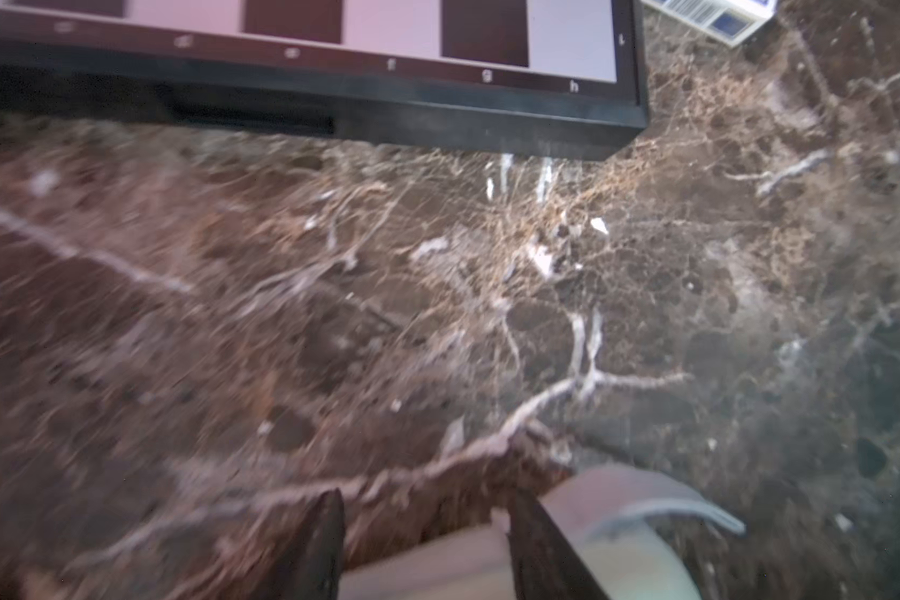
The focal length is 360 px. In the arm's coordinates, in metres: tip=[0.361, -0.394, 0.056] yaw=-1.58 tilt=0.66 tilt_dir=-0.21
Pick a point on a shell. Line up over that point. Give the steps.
Shell: at (639, 591)
Where the gripper would land: (405, 467)
Offset right in the image ≈ 0.069 m
Offset up in the image ≈ -0.029 m
Image right, in the arm's axes = (cos(yaw), sin(yaw)) = (cos(-1.58), sin(-1.58)) = (-0.009, -1.000)
Image up, in the arm's axes = (-sin(yaw), cos(yaw)) = (1.000, -0.009)
Move = offset right × image right + offset up × image up = 0.069 × (-0.009, -1.000) + (-0.029) × (1.000, -0.009) = (-0.030, -0.069) m
Goal = tip + move = (0.361, -0.394) + (-0.030, -0.069) = (0.331, -0.463) m
Distance to move = √((-0.030)² + (-0.069)²) = 0.075 m
Lined up before the move (within 0.02 m)? 0.075 ≥ 0.02, so no
